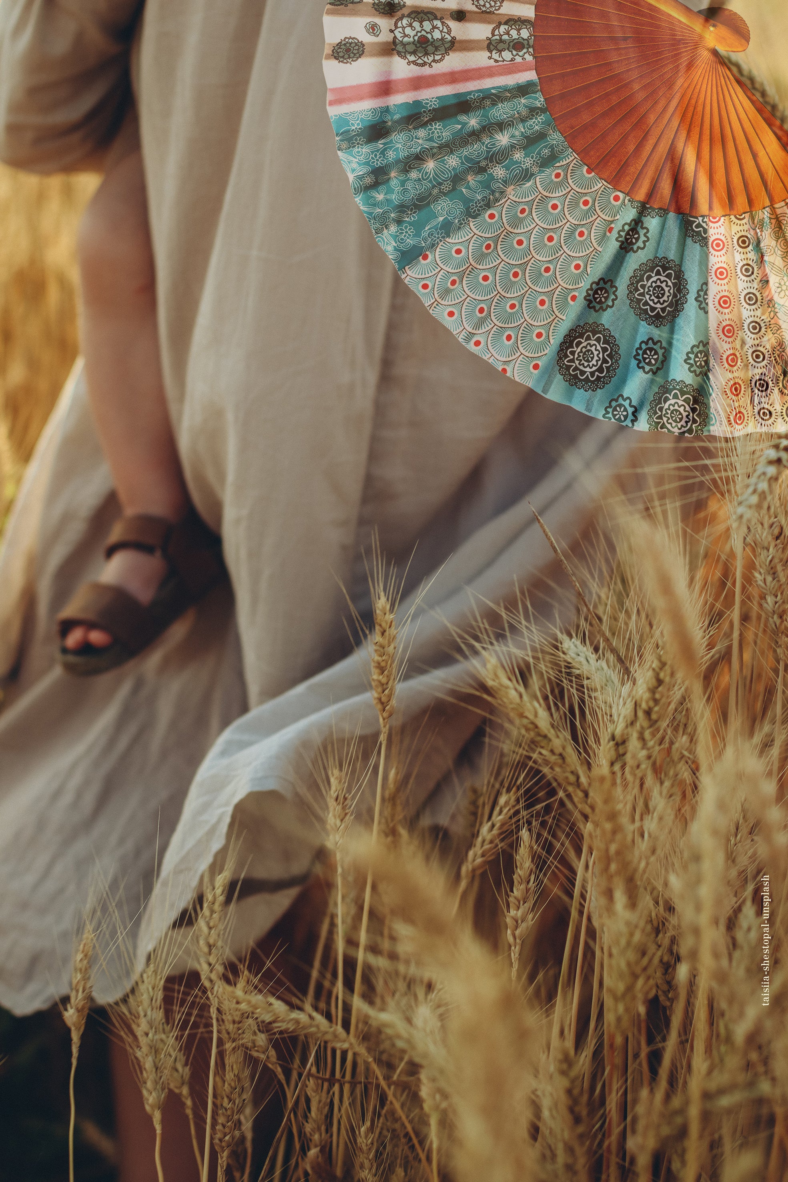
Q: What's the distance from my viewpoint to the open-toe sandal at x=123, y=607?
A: 65.8 centimetres
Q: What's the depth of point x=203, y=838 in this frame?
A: 51.1 centimetres
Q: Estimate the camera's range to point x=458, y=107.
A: 46.0 centimetres
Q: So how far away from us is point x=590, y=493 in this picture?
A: 56.3 centimetres
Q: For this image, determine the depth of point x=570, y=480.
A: 57.9 centimetres
